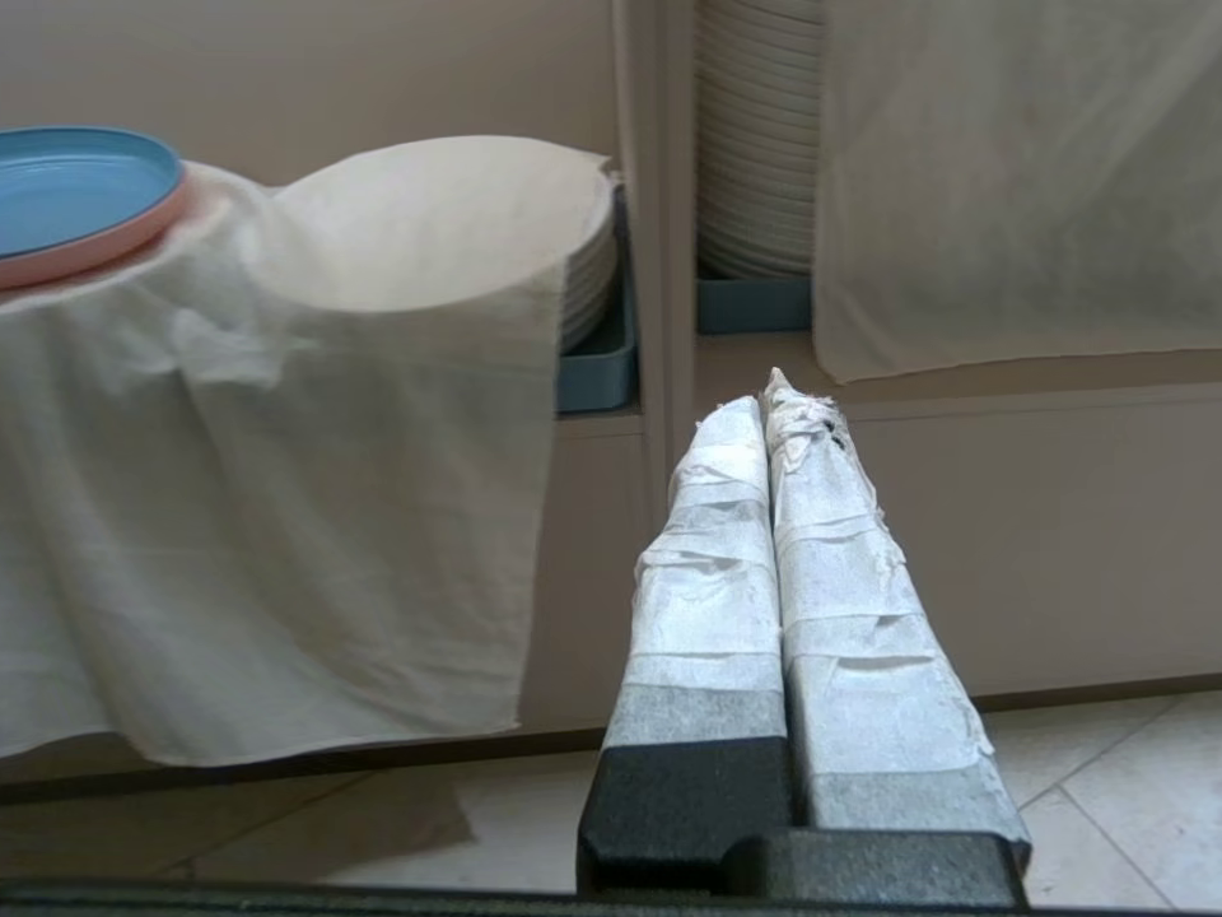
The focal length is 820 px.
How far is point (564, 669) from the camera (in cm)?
67.8
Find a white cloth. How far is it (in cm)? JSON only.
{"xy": [215, 447], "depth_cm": 49.4}
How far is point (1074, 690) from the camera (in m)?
0.789
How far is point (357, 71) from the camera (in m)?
0.681
